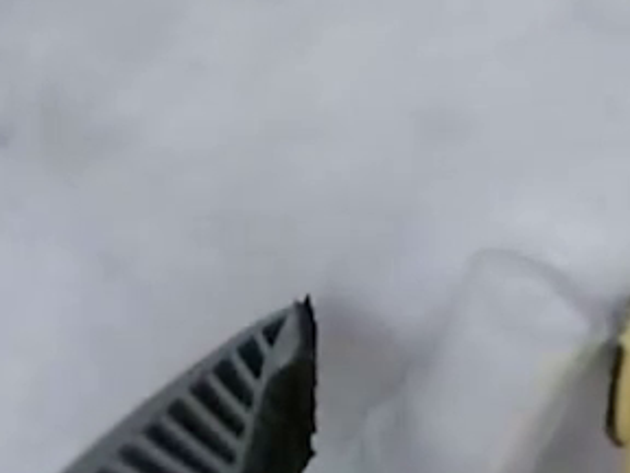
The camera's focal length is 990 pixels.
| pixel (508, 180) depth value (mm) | 138 |
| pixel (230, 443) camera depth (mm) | 107 |
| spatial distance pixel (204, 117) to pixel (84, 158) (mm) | 20 |
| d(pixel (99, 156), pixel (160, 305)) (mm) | 26 |
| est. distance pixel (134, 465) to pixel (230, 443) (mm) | 10 |
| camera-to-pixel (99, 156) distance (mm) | 146 |
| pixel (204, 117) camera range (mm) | 140 |
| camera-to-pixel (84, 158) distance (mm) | 146 |
